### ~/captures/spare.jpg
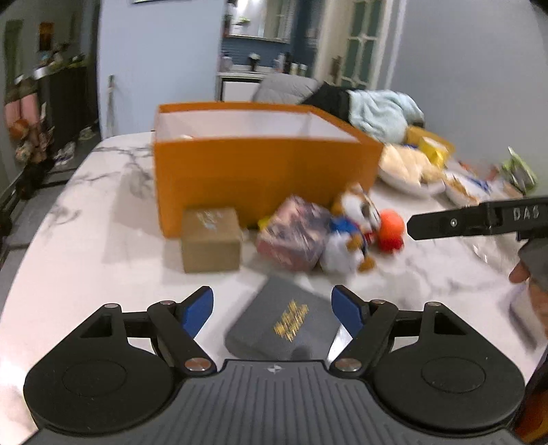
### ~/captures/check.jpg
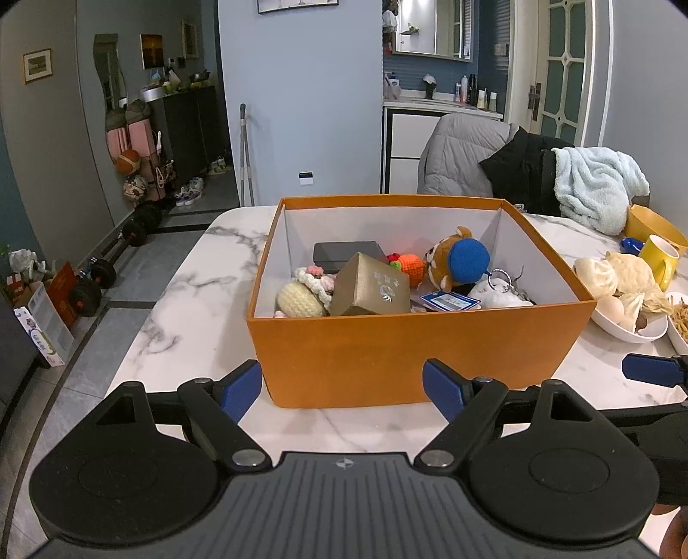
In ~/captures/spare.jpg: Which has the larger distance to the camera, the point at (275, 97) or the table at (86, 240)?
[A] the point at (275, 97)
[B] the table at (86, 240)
A

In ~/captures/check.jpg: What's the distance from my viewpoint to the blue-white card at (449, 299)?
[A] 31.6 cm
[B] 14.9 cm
A

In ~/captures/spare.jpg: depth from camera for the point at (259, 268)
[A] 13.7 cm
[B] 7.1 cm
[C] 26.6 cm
C

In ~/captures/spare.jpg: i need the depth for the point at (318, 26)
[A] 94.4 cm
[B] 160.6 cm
B

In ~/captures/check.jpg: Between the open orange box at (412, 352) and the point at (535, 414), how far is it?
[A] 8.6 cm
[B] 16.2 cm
B

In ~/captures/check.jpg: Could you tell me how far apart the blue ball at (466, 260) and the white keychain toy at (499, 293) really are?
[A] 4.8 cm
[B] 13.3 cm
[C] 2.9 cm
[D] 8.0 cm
A

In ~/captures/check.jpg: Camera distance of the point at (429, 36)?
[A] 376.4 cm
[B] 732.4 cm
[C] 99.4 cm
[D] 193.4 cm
D

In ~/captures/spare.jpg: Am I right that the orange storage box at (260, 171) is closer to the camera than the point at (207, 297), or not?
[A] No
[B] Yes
A

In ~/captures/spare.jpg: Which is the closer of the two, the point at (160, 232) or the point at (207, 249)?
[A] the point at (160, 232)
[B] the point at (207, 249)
B

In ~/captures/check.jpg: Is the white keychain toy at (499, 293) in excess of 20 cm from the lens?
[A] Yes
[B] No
A

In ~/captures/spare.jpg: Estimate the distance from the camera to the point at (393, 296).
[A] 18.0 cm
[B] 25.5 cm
B

